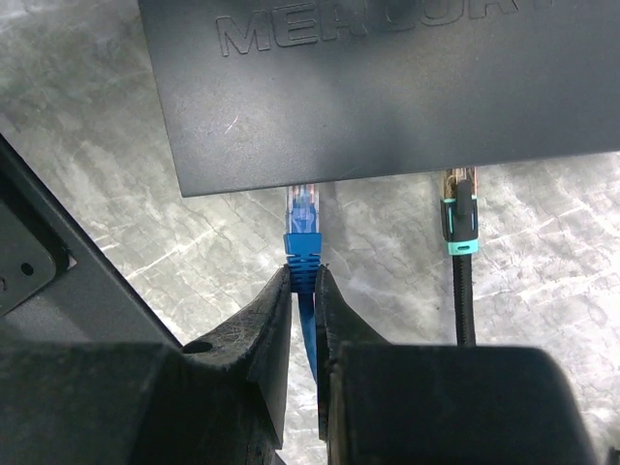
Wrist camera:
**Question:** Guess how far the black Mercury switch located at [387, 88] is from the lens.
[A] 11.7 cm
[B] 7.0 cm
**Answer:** [A]

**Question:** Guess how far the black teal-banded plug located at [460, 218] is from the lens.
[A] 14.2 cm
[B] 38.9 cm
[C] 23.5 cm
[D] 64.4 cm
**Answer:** [A]

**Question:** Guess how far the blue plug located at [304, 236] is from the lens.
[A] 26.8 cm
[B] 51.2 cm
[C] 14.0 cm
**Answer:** [C]

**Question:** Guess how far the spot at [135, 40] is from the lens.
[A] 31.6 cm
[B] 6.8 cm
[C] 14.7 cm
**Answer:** [C]

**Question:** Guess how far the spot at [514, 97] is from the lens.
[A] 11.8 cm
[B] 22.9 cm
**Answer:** [A]

